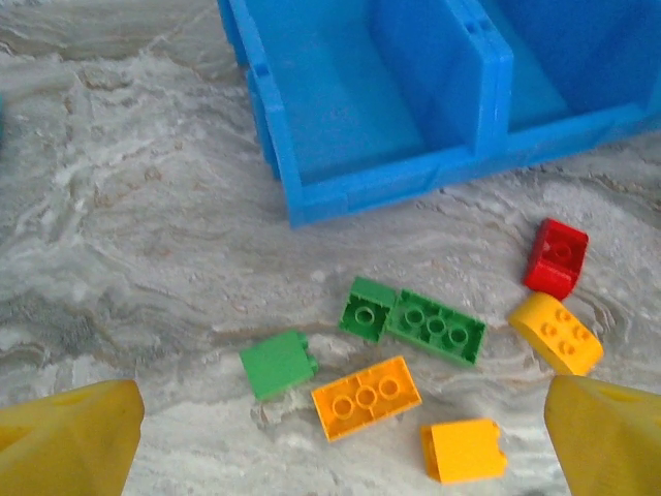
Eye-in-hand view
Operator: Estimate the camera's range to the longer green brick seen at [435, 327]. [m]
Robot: 0.28 m.
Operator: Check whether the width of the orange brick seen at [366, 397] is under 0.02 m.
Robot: No.
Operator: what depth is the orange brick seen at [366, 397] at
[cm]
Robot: 26 cm.
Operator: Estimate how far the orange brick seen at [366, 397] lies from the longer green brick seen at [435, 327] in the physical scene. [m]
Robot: 0.07 m.
